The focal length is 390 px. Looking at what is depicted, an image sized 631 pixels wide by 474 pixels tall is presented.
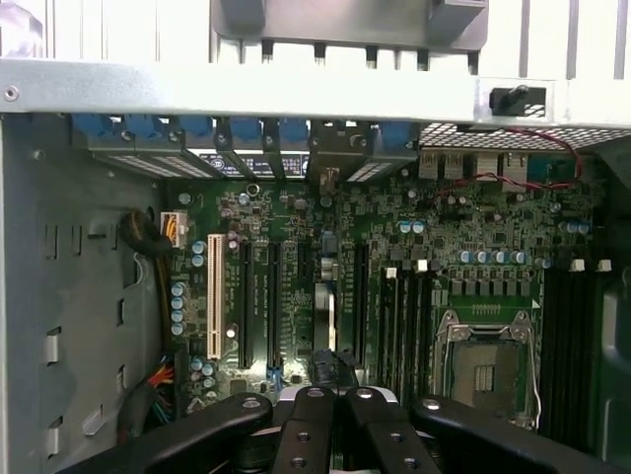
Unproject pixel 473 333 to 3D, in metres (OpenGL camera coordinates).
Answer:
(0.118, -0.068, -0.286)

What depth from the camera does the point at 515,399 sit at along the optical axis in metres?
0.289

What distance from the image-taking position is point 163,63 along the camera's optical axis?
0.408ft

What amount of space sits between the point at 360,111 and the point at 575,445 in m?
0.316

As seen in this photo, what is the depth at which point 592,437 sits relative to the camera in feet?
0.957

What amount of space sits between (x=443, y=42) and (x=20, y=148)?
28.4 centimetres

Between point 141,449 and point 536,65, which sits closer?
point 141,449

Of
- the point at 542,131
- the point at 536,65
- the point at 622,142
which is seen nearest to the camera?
the point at 542,131

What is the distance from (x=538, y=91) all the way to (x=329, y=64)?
19.4cm

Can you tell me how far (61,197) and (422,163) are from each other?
8.27 inches

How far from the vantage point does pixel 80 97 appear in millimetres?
124

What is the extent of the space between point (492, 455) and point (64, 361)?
167 millimetres

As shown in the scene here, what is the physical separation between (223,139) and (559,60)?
288mm

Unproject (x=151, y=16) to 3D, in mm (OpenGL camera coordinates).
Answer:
(-122, 167, -286)

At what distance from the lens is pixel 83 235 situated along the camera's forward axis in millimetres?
178

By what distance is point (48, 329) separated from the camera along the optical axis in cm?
15.4

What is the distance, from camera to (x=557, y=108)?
0.132 metres

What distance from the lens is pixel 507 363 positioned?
28.8 cm

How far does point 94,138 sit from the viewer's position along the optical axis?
0.537ft

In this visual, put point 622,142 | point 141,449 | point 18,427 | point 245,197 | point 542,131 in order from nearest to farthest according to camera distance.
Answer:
point 141,449 → point 18,427 → point 542,131 → point 622,142 → point 245,197

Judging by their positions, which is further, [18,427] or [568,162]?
[568,162]

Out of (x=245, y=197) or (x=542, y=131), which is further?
(x=245, y=197)

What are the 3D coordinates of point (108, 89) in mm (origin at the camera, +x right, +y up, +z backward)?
(-66, 49, -124)
